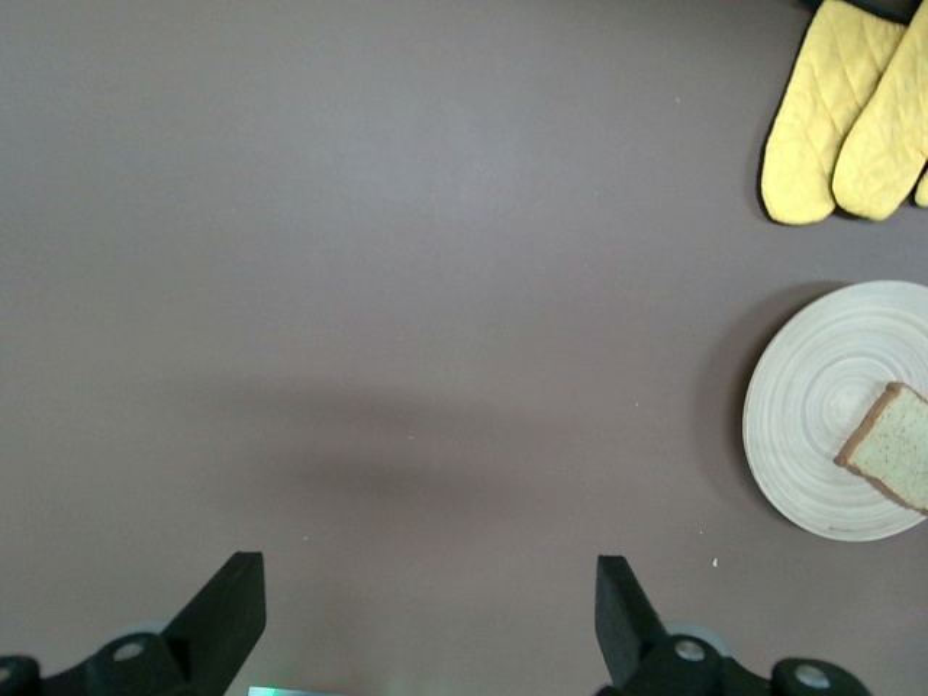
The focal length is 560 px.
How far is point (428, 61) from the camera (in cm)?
55.6
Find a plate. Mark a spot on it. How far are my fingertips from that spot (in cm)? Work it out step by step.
Where the fingertips would meet: at (433, 566), depth: about 16.4 cm
Plate: at (859, 340), depth: about 62.2 cm
Ahead = object depth - fingertip depth = 62.2 - 16.4 = 45.8 cm
Right of the fingertips: about 44.6 cm
Down from the fingertips: about -7.8 cm
Total distance = sqrt(ahead^2 + right^2 + down^2) = sqrt(45.8^2 + 44.6^2 + (-7.8)^2) = 64.4 cm
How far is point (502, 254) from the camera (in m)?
0.592
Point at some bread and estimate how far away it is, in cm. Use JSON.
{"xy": [888, 448], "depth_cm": 62.5}
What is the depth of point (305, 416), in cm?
59.9
